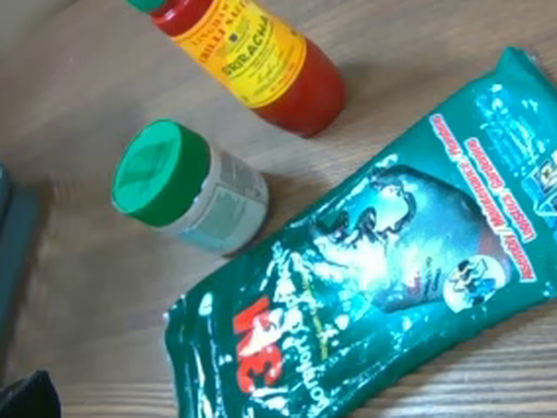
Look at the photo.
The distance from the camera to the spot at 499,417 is 28.3 cm.
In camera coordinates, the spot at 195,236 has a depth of 41.7 cm.
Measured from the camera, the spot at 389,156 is 36.5 cm away.
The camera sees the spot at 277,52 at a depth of 38.8 cm.
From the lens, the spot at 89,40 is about 78.3 cm away.
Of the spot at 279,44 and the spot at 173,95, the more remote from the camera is the spot at 173,95.
